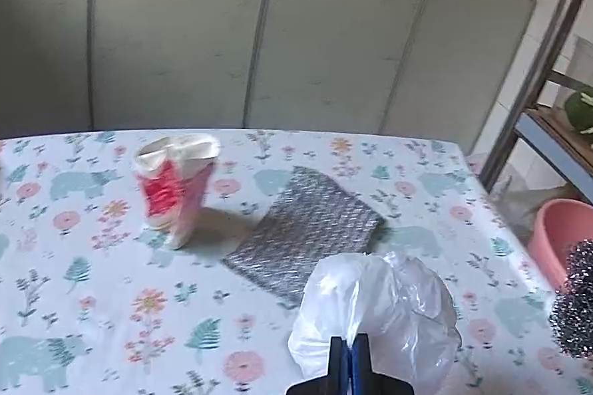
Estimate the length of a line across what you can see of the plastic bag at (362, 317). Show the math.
True size ~ 5.8 cm
Edge pixels: (301, 303), (460, 340)
Size in the image = sqrt((460 - 301)**2 + (340 - 303)**2) = 163 px
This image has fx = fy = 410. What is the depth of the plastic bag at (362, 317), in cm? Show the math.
Distance from the camera = focal length * true size / size in the image = 410 * 5.8 / 163 = 14.6 cm
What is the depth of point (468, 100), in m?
1.19
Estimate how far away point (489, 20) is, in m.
0.99
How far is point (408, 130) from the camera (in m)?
1.21
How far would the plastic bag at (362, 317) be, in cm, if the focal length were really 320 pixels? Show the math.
Distance from the camera = focal length * true size / size in the image = 320 * 5.8 / 163 = 11.4 cm
